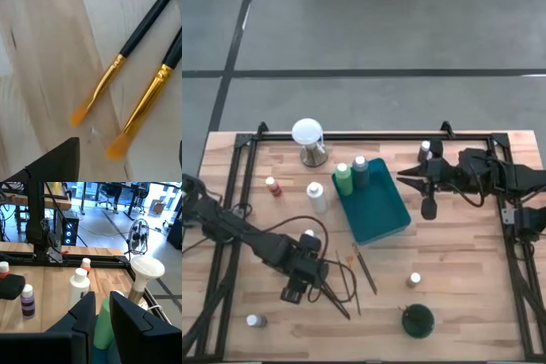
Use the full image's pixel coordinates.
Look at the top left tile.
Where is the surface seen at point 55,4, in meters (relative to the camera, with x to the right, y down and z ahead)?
(-0.016, -0.041, 0.119)

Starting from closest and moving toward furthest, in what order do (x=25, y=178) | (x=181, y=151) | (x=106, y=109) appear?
(x=25, y=178), (x=181, y=151), (x=106, y=109)

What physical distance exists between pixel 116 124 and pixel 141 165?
0.027 meters

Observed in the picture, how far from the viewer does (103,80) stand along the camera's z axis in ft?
0.398

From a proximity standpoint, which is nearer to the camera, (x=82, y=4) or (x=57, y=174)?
(x=57, y=174)

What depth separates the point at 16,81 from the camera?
0.125 meters

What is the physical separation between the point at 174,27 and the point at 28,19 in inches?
2.78

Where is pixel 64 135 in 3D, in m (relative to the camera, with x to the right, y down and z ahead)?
(-0.014, 0.024, 0.127)

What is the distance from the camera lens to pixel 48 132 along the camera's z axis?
4.99 inches

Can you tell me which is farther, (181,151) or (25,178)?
(181,151)

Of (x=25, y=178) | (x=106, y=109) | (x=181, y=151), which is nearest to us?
(x=25, y=178)

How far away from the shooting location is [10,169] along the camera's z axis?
13.0 centimetres

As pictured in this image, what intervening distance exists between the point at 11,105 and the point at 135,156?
0.069 metres

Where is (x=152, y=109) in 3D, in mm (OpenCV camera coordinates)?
(32, 10, 123)

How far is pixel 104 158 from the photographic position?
127 millimetres

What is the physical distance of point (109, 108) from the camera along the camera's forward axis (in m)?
0.124

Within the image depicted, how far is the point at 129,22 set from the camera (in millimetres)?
119

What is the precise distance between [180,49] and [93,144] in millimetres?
65

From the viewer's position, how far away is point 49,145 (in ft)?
0.419

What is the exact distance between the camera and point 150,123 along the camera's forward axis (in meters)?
0.124
